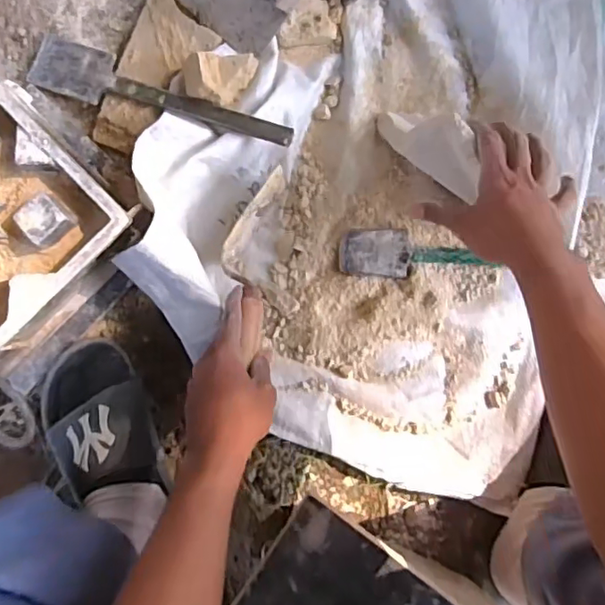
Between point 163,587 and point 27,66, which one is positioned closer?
point 163,587

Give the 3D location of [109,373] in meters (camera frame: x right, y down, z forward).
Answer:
(-0.206, 0.072, 0.600)

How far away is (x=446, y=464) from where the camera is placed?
63.9 cm

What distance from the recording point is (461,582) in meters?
0.615

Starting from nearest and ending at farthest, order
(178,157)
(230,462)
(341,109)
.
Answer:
1. (230,462)
2. (178,157)
3. (341,109)

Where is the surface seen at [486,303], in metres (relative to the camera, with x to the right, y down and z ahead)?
(0.201, -0.003, 0.652)

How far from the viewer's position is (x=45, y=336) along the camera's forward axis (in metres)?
0.608

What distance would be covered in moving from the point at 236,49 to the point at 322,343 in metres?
0.359

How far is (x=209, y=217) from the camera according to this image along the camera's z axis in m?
0.632

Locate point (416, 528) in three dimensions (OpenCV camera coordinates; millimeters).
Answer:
(117, 234, 653)

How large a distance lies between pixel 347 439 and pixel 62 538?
289 mm

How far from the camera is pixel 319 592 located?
52.4 cm

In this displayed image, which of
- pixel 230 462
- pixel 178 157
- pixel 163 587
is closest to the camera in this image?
pixel 163 587

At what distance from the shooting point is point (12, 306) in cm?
50.1

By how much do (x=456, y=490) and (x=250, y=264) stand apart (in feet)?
1.048

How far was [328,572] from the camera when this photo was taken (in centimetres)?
52.4

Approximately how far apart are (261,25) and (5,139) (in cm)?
30.9

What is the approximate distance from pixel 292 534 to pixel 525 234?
0.326 metres

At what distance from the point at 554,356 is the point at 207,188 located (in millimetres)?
381

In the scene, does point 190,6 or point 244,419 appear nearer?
point 244,419

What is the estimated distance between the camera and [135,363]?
651mm

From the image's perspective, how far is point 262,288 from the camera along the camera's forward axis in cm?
63.6

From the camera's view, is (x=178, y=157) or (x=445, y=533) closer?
(x=178, y=157)
